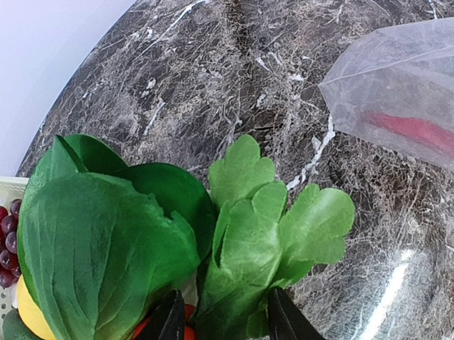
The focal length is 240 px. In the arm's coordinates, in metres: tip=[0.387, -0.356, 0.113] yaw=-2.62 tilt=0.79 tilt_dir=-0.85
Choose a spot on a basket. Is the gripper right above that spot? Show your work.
Basket: pixel (11, 185)
Going straight down, the gripper lands at: (226, 299)
Gap right in the picture ≈ -0.216 m
Gap up in the picture ≈ 0.069 m
Picture right, in the arm's axes = (cos(yaw), sin(yaw)) = (cos(-2.62), sin(-2.62)) = (-0.867, -0.498)
Picture up, in the arm's axes = (-sin(yaw), cos(yaw)) = (0.498, -0.867)
Move = gap right × picture right + gap up × picture up = -0.216 × (-0.867, -0.498) + 0.069 × (0.498, -0.867) = (0.222, 0.048) m
Goal = tip + move = (0.387, -0.356) + (0.222, 0.048) = (0.609, -0.308) m
Distance to move = √(0.222² + 0.048²) = 0.227 m
Lined up (within 0.02 m)? 0.227 ≥ 0.02, so no
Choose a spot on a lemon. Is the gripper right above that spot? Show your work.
Lemon: pixel (30, 313)
Going straight down, the gripper lands at: (226, 299)
Gap right in the picture ≈ -0.169 m
Gap up in the picture ≈ -0.043 m
Picture right, in the arm's axes = (cos(yaw), sin(yaw)) = (cos(-2.62), sin(-2.62)) = (-0.867, -0.498)
Picture up, in the arm's axes = (-sin(yaw), cos(yaw)) = (0.498, -0.867)
Move = gap right × picture right + gap up × picture up = -0.169 × (-0.867, -0.498) + (-0.043) × (0.498, -0.867) = (0.125, 0.121) m
Goal = tip + move = (0.387, -0.356) + (0.125, 0.121) = (0.512, -0.235) m
Distance to move = √(0.125² + 0.121²) = 0.174 m
Lined up (within 0.02 m)? 0.174 ≥ 0.02, so no
